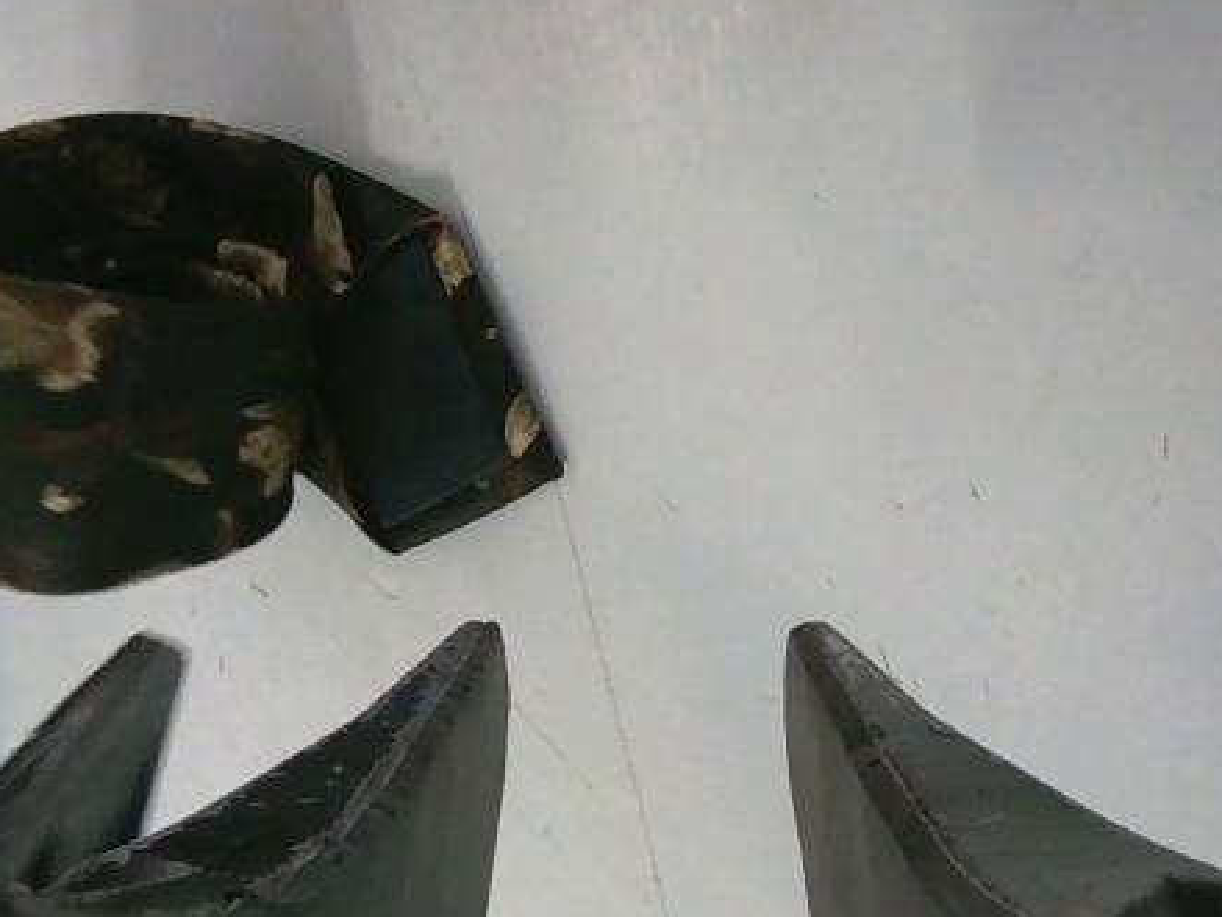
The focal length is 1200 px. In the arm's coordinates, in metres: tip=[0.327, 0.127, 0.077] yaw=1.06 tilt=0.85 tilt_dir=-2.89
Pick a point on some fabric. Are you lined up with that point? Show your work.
Fabric: pixel (206, 320)
Going straight down, the gripper lands at: (900, 506)
Error right in the image: about -0.123 m
Error up in the image: about 0.027 m
Image right, in the arm's axes = (cos(yaw), sin(yaw)) = (cos(1.06), sin(1.06)) = (0.489, 0.872)
Image up, in the arm's axes = (-sin(yaw), cos(yaw)) = (-0.872, 0.489)
Move = error right * image right + error up * image up = -0.123 * (0.489, 0.872) + 0.027 * (-0.872, 0.489) = (-0.084, -0.094) m
New position = tip + move = (0.327, 0.127) + (-0.084, -0.094) = (0.243, 0.033) m
Length of the move = sqrt((-0.084)^2 + (-0.094)^2) = 0.126 m
Lined up (within 0.02 m)? 0.126 >= 0.02, so no
